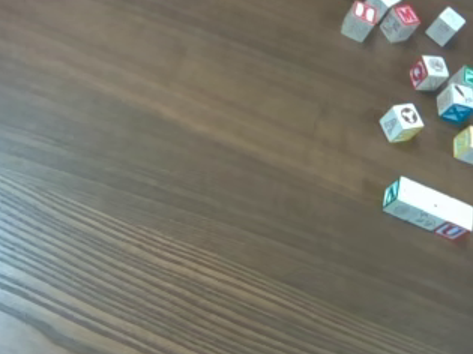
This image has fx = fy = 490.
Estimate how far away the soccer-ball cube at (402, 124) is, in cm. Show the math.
Real size ≈ 4.0 cm
Opposite edges: (393, 106), (409, 138)
Size in pixels = √((409 - 393)² + (138 - 106)²) = 36 px
Distance from the camera = focal length × real size / size in pixels = 490 × 4.0 / 36 = 54.4 cm
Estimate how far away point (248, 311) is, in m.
0.440
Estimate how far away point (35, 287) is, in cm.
40.1
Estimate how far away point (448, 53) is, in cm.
64.1
